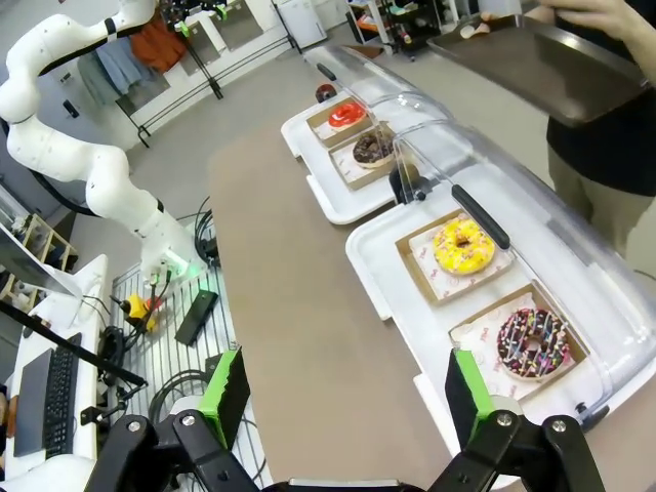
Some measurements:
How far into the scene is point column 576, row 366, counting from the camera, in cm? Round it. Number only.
36
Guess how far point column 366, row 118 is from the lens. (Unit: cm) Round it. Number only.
83
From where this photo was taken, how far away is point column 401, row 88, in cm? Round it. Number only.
58
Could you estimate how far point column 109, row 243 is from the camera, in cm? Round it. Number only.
274
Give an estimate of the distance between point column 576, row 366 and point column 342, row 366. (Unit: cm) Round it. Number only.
32
